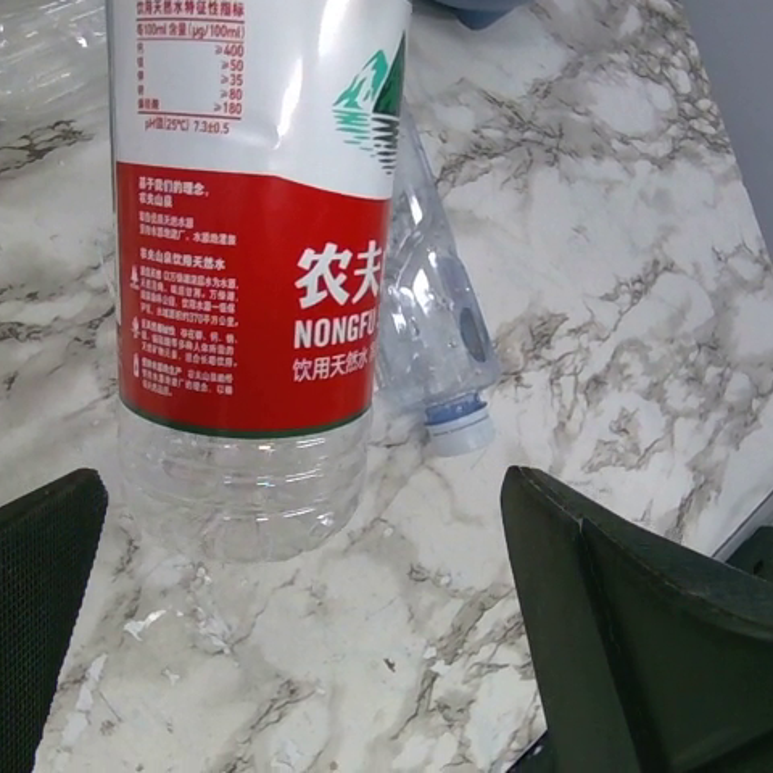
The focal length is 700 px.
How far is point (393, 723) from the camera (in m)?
0.345
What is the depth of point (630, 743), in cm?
9.0
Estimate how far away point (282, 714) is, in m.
0.314
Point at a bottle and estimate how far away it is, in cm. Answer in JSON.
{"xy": [255, 81], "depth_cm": 12.7}
